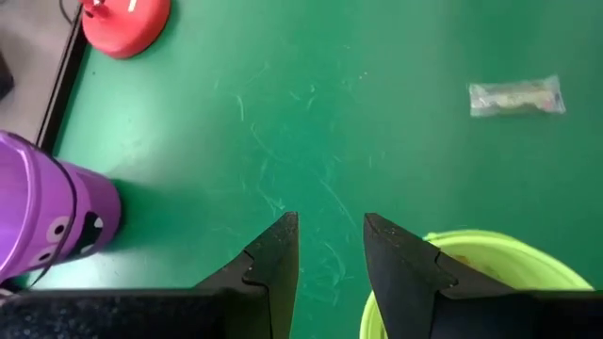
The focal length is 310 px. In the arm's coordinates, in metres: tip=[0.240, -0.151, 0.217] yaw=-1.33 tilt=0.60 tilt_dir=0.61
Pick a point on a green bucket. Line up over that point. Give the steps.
Green bucket: at (503, 253)
Spot straight below the gripper: (365, 231)
Offset right in the picture ≈ 0.096 m
Offset up in the picture ≈ -0.016 m
Picture right, in the arm's axes = (cos(yaw), sin(yaw)) = (cos(-1.33), sin(-1.33)) = (0.238, -0.971)
Picture up, in the arm's axes = (-sin(yaw), cos(yaw)) = (0.971, 0.238)
Move = offset right * picture right + offset up * picture up = 0.096 * (0.238, -0.971) + (-0.016) * (0.971, 0.238) = (0.007, -0.097) m
Target = tip + move = (0.240, -0.151) + (0.007, -0.097) = (0.247, -0.248) m
Length of the move = sqrt(0.007^2 + (-0.097)^2) = 0.097 m
Already lined up (within 0.02 m)? 0.097 >= 0.02, so no
